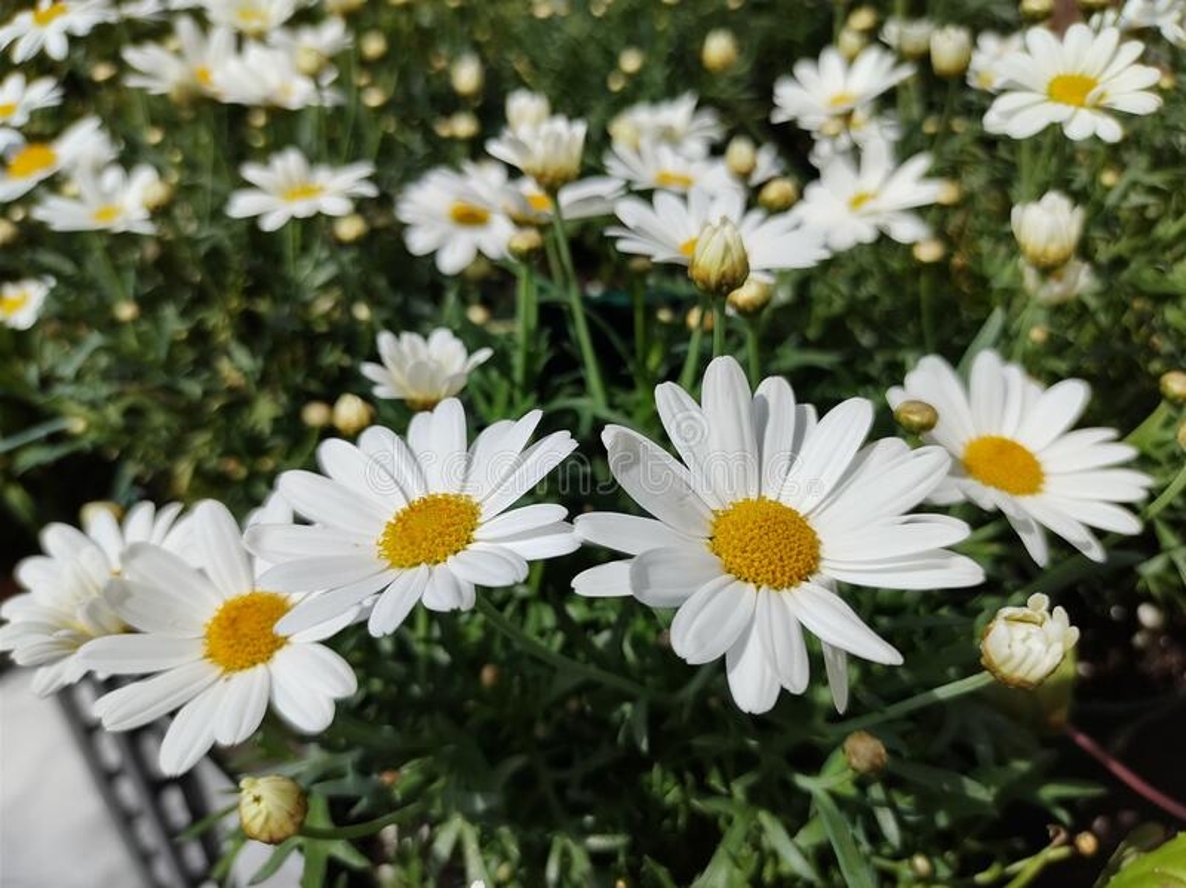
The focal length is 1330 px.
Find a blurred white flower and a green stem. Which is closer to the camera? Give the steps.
Blurred white flower: pixel (1026, 454), depth ~ 17.6 cm
Green stem: pixel (578, 310), depth ~ 20.5 cm
Compare the depths: 17.6 < 20.5
Closer to the camera: blurred white flower
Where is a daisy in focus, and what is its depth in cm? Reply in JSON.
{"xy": [771, 529], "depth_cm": 15.1}
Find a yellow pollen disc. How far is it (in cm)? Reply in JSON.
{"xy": [765, 543], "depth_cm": 14.9}
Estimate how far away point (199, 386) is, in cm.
26.4
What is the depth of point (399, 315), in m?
0.284
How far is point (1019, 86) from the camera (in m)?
0.225
